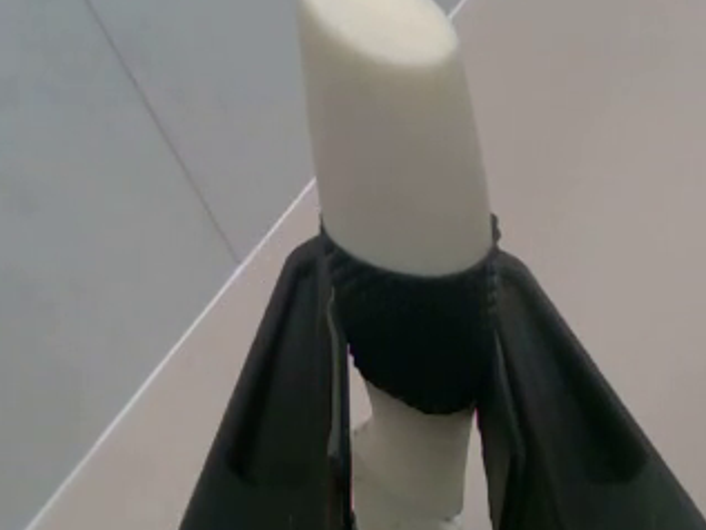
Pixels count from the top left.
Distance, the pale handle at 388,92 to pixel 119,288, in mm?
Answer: 564mm.
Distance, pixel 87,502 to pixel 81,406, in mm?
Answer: 78mm.
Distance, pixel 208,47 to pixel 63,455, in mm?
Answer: 358mm.
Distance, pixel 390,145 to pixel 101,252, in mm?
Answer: 543mm.
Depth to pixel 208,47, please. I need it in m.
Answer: 0.63m.
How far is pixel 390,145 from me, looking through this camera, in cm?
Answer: 8cm.
